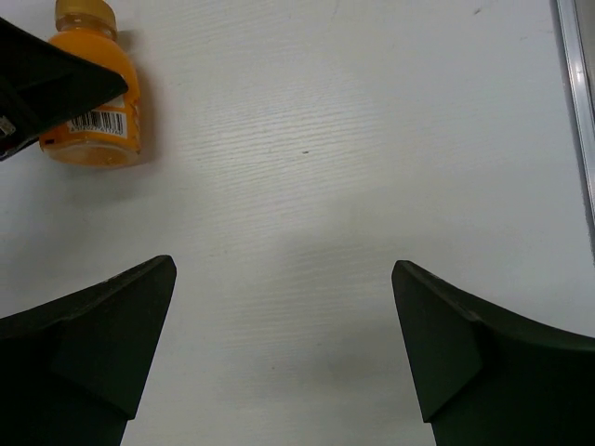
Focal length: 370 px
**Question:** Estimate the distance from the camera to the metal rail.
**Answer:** 0.262m

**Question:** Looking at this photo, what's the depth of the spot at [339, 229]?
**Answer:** 0.284m

